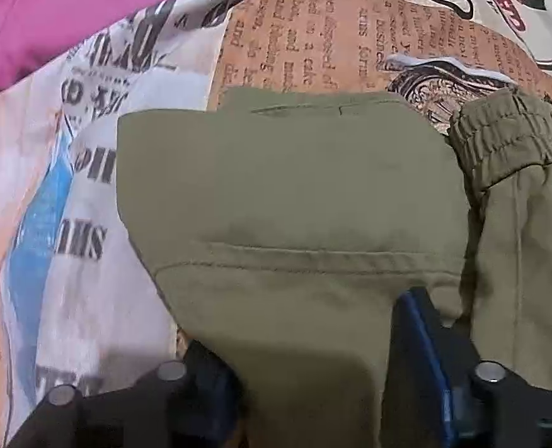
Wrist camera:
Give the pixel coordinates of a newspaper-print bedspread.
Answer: (x=329, y=35)
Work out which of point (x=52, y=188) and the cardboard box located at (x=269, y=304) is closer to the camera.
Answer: No cardboard box in view, so I can't say.
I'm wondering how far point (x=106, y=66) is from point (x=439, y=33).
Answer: About 22.0 cm.
